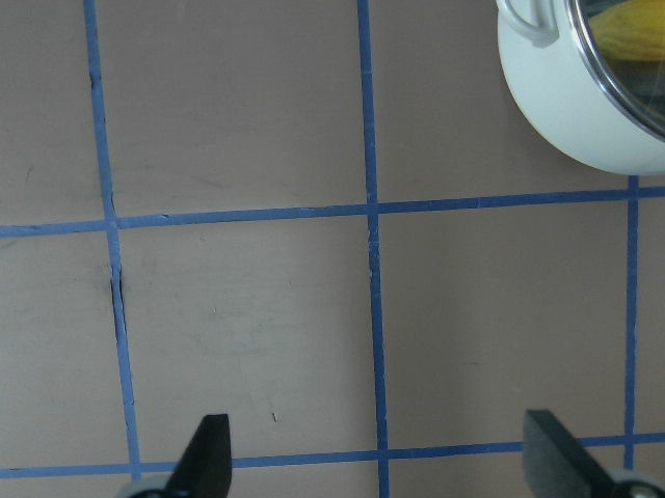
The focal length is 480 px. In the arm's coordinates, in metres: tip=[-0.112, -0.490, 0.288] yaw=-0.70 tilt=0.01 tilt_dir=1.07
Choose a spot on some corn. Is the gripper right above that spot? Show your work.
Corn: at (629, 31)
Spot straight below the gripper: (349, 284)
Error right in the picture ≈ 0.198 m
Error up in the picture ≈ 0.195 m
Picture right, in the arm's axes = (cos(yaw), sin(yaw)) = (cos(-0.70), sin(-0.70)) = (0.765, -0.644)
Picture up, in the arm's axes = (-sin(yaw), cos(yaw)) = (0.644, 0.765)
Move = error right × picture right + error up × picture up = 0.198 × (0.765, -0.644) + 0.195 × (0.644, 0.765) = (0.277, 0.022) m
Goal = tip + move = (-0.112, -0.490) + (0.277, 0.022) = (0.165, -0.468) m
Distance to move = √(0.277² + 0.022²) = 0.278 m
Lined up (within 0.02 m)? 0.278 ≥ 0.02, so no
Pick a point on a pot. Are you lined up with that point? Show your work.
Pot: at (585, 72)
Spot straight below the gripper: (349, 284)
Error right in the picture ≈ 0.147 m
Error up in the picture ≈ 0.155 m
Picture right, in the arm's axes = (cos(yaw), sin(yaw)) = (cos(-0.70), sin(-0.70)) = (0.765, -0.644)
Picture up, in the arm's axes = (-sin(yaw), cos(yaw)) = (0.644, 0.765)
Move = error right × picture right + error up × picture up = 0.147 × (0.765, -0.644) + 0.155 × (0.644, 0.765) = (0.212, 0.024) m
Goal = tip + move = (-0.112, -0.490) + (0.212, 0.024) = (0.100, -0.466) m
Distance to move = √(0.212² + 0.024²) = 0.213 m
Lined up (within 0.02 m)? 0.213 ≥ 0.02, so no
